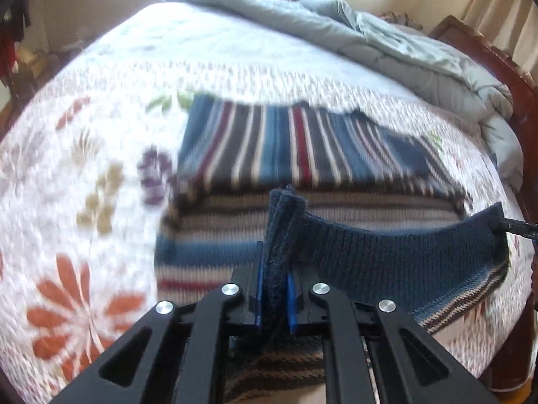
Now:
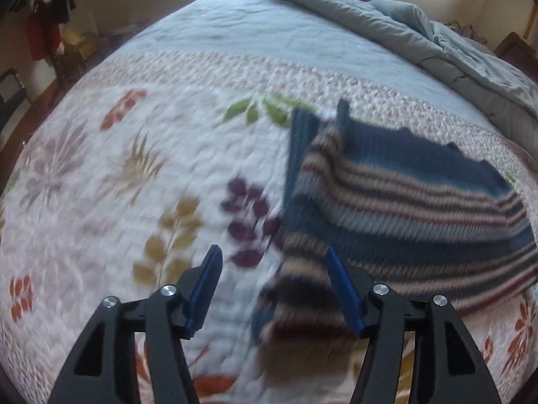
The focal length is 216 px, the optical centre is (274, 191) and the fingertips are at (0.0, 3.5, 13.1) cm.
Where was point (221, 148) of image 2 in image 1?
[141, 130]
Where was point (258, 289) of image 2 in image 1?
[159, 219]
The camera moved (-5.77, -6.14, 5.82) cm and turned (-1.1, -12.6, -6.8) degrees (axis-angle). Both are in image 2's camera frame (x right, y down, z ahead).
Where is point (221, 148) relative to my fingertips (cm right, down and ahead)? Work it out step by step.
Match in image 1: (141, 130)
Lens distortion: too large to triangulate
Estimated depth: about 22.1 cm
Right of the camera: about -5.6 cm
Down from the camera: about -4.6 cm
Offset = (right, down, depth) - fingertips = (-5.6, -4.6, 22.1) - (0.0, 3.5, 13.1) = (-5.6, -8.1, 9.0) cm
Between the fingers? no
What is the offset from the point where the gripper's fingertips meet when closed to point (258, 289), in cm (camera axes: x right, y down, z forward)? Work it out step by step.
Match in image 1: (159, 219)
Lens distortion: large, but it has little effect on this depth
With the camera's turn undone = (159, 219) rotated by (1.1, 12.6, 6.8) degrees = (212, 203)
Disparity in y = 203 - 289 = -86 px
Pixels from centre = 203 - 191 = 12 px
Depth = (focal length * move down - pixels from centre * move ahead) / disparity = (216 * (-6.14) - 12 * 5.82) / (-86) = (-1326.24 - 69.84) / (-86) = -1396.08 / (-86) = 16.2 cm
Right of the camera: about -1.3 cm
Down from the camera: about 8.0 cm
Offset = (right, down, depth) - fingertips = (-1.3, 8.0, 16.2) - (0.0, 3.5, 13.1) = (-1.3, 4.5, 3.1) cm
Between the fingers? no
